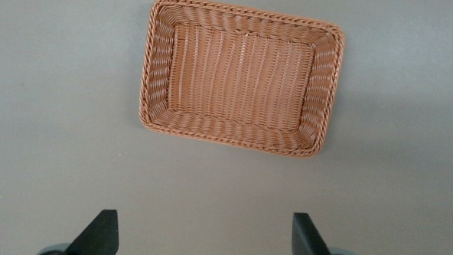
the brown basket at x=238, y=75 forward distance from tips along the approach axis (inches):
17.1
end effector aim correction toward the brown basket (inches):
right 1.5 / up 4.2
